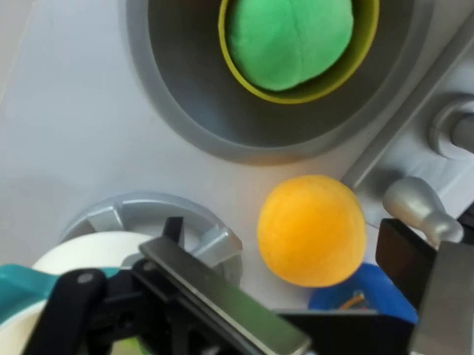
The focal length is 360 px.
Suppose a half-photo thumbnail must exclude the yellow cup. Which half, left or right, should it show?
left
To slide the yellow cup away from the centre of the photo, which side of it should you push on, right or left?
left
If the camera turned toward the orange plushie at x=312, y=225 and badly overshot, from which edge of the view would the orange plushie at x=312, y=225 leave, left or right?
left
